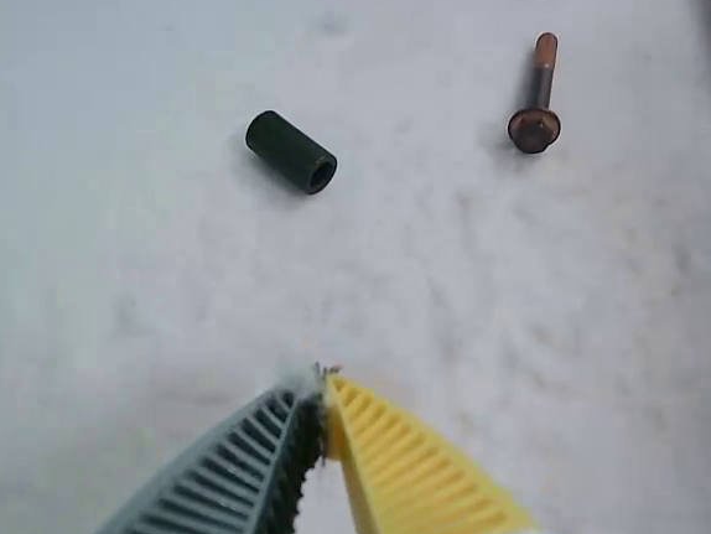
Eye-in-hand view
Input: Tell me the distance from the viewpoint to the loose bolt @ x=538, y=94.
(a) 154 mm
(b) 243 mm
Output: (b) 243 mm
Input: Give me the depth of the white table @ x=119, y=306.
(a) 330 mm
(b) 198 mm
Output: (b) 198 mm
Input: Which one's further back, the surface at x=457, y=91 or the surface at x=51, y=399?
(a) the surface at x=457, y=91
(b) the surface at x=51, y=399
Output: (a) the surface at x=457, y=91
